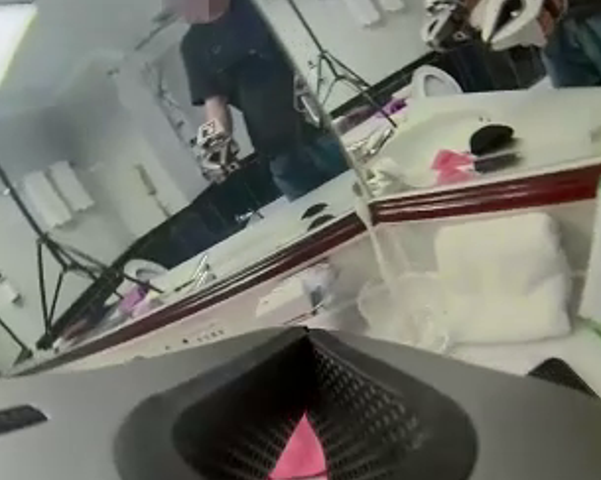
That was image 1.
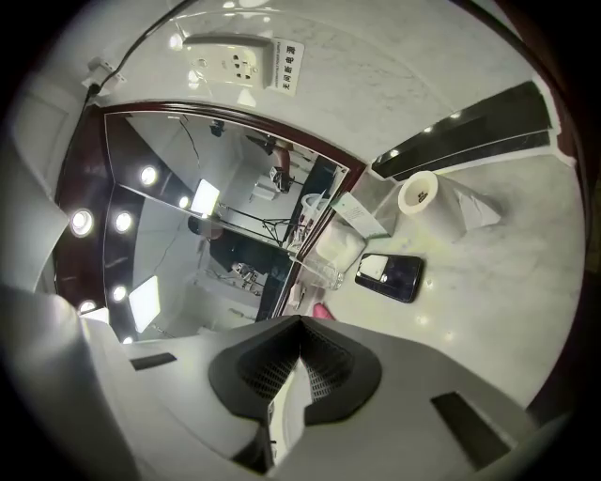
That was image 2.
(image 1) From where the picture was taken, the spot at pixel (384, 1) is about 1.62 m away.
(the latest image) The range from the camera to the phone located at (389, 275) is 0.25 m.
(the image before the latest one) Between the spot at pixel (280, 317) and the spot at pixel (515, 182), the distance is 0.31 m.
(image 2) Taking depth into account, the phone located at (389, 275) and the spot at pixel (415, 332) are 0.11 m apart.
